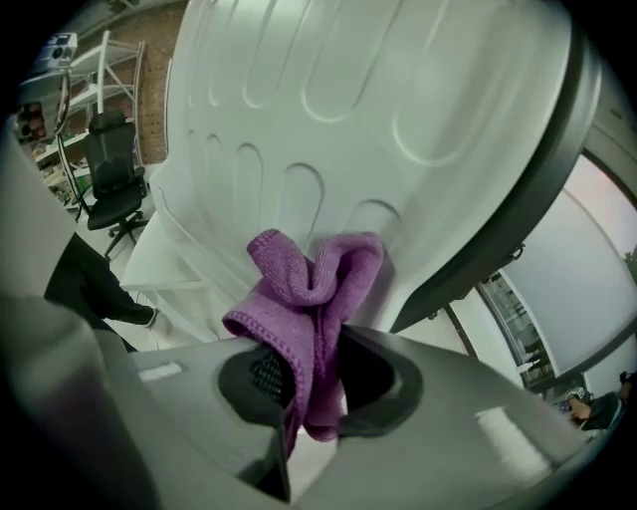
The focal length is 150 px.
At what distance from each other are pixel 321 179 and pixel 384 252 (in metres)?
0.064

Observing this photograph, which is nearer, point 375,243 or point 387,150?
point 387,150

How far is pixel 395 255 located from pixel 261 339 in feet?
0.311

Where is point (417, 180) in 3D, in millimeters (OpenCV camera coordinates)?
(50, -38, 68)

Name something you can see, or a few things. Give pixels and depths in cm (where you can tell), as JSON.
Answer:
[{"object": "ribbed white inner liner", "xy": [398, 101]}, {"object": "cloth", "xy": [314, 288], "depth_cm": 9.1}]

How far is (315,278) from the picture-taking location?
9.4 centimetres

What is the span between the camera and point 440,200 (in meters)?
0.066

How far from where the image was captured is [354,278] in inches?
3.87

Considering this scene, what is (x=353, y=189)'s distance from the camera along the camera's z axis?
0.086m

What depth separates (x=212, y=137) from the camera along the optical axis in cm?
11.1

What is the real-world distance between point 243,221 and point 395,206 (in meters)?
0.138

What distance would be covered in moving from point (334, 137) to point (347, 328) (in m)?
0.121

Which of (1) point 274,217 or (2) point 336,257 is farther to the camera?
(1) point 274,217

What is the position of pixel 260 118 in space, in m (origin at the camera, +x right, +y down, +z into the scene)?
(-0.047, -0.099, 0.084)

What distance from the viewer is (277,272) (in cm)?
8.6

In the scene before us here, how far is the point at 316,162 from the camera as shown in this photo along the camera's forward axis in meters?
0.087

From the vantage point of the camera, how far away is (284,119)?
0.259ft

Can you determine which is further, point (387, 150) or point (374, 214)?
point (374, 214)
